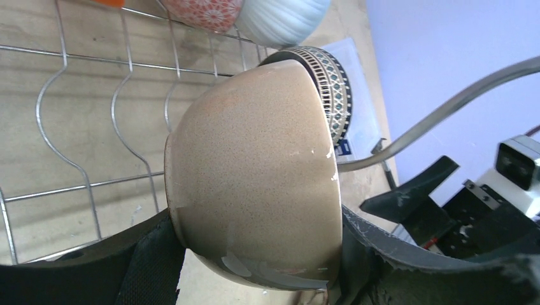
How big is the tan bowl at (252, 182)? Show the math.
Real size ≈ 8.7 cm
Edges: (235, 75), (267, 286)
Size in the image = sqrt((267 - 235)^2 + (286 - 75)^2) = 213 px
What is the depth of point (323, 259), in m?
0.099
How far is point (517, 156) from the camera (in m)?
0.256
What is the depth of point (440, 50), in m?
0.626
